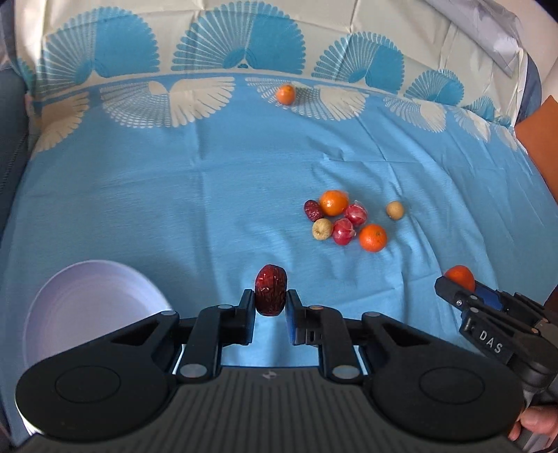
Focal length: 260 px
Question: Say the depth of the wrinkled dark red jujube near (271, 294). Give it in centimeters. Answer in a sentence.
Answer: The estimated depth of the wrinkled dark red jujube near (271, 294) from the camera is 13.7 cm.

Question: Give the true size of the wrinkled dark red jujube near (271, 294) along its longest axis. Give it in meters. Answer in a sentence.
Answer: The real-world length of the wrinkled dark red jujube near (271, 294) comes to approximately 0.029 m.

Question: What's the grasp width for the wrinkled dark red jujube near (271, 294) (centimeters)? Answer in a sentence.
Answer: The width of the wrinkled dark red jujube near (271, 294) is 1.7 cm.

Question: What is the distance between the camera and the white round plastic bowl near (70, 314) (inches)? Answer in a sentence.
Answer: The camera sees the white round plastic bowl near (70, 314) at a depth of 8.4 in.

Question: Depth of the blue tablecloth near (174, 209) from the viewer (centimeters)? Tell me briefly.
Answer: The blue tablecloth near (174, 209) sits 31.5 cm from the camera.

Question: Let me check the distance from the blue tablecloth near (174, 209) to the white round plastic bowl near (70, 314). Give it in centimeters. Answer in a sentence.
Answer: The distance separating the blue tablecloth near (174, 209) and the white round plastic bowl near (70, 314) is roughly 18.7 cm.

